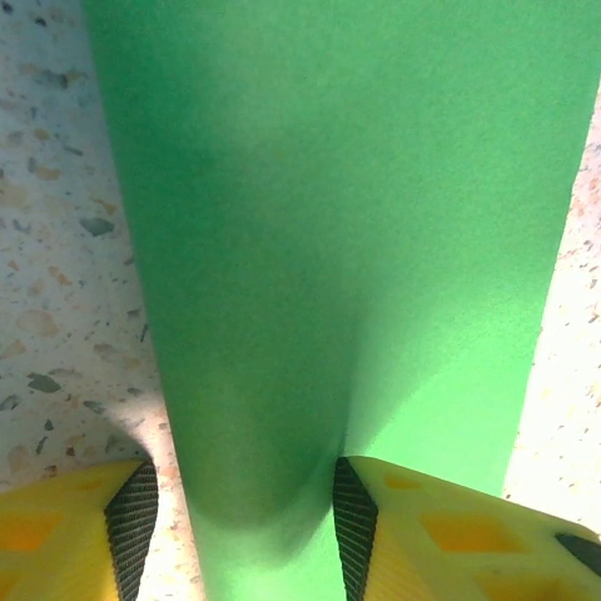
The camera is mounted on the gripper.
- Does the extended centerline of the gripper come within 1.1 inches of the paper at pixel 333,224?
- no
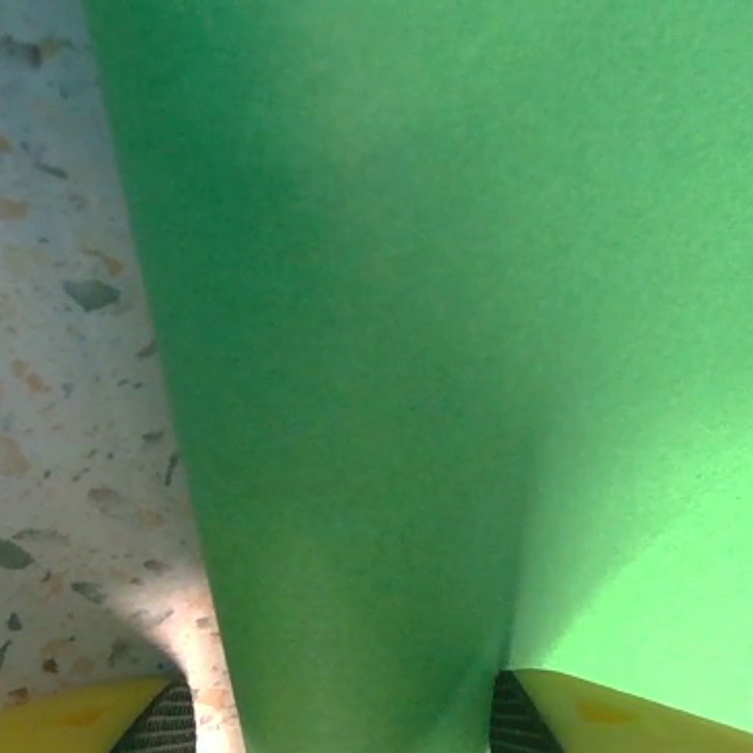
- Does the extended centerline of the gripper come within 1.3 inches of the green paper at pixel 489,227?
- no
